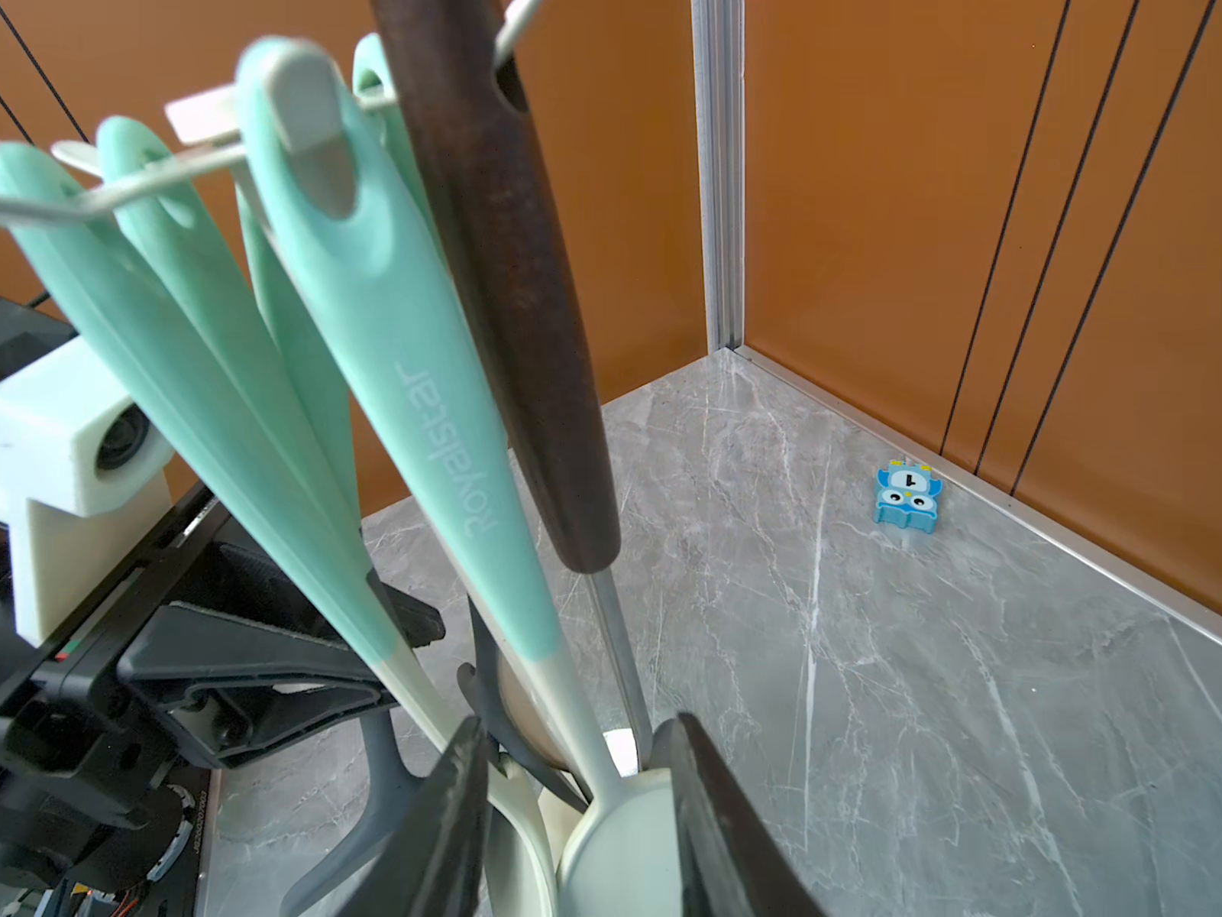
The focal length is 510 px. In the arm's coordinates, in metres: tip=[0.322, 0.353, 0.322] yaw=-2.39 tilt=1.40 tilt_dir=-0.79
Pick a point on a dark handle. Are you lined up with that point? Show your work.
Dark handle: pixel (466, 112)
Going straight down, the gripper lands: below the picture
Error right in the picture ≈ 0.001 m
Error up in the picture ≈ 0.032 m
Picture right, in the arm's axes = (cos(yaw), sin(yaw)) = (cos(-2.39), sin(-2.39)) = (-0.731, -0.683)
Picture up, in the arm's axes = (-sin(yaw), cos(yaw)) = (0.683, -0.731)
Move = error right × picture right + error up × picture up = 0.001 × (-0.731, -0.683) + 0.032 × (0.683, -0.731) = (0.021, -0.024) m
Target = tip + move = (0.322, 0.353) + (0.021, -0.024) = (0.343, 0.329) m
Length of the move = √(0.021² + (-0.024)²) = 0.032 m
Lined up (within 0.02 m)? 0.032 ≥ 0.02, so no
